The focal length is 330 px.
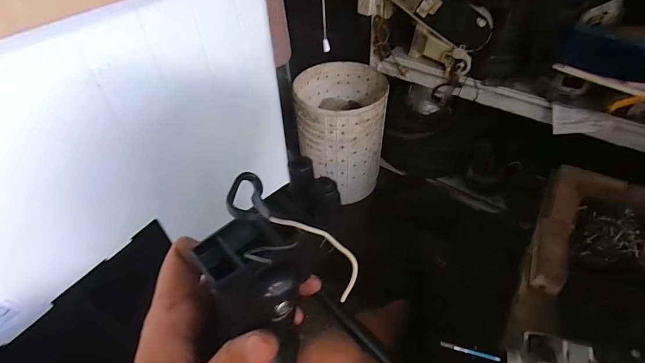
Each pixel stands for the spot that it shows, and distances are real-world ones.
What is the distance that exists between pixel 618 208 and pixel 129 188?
74.6cm

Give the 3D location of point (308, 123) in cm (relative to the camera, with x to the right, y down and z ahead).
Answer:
(-3.5, -15.1, 86.4)

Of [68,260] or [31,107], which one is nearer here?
[31,107]

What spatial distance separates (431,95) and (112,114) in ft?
2.565

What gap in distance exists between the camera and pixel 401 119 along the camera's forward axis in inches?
40.46

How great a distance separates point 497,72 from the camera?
2.602 ft

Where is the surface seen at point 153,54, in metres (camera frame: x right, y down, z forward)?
(-0.156, -0.117, 0.307)

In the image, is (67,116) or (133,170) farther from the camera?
(133,170)

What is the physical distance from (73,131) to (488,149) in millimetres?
966

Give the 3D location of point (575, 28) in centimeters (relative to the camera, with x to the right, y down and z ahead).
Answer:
(55.8, -33.8, 73.5)

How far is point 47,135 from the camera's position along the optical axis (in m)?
0.270

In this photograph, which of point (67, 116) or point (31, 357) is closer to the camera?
point (67, 116)

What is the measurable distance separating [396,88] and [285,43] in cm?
39.6

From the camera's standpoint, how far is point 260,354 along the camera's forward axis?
0.159 metres

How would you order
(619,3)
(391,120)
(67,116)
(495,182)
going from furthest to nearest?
(391,120) > (495,182) > (619,3) > (67,116)

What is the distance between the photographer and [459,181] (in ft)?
3.351

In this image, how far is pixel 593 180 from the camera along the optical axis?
0.611 m

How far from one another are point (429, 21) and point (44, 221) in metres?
0.822

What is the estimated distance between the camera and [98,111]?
0.958 feet

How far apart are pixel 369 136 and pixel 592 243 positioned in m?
0.514

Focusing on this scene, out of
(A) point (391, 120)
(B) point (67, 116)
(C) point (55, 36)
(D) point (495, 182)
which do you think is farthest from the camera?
(A) point (391, 120)

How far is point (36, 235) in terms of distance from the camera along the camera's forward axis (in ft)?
0.954

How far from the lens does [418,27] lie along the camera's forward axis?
2.718 feet
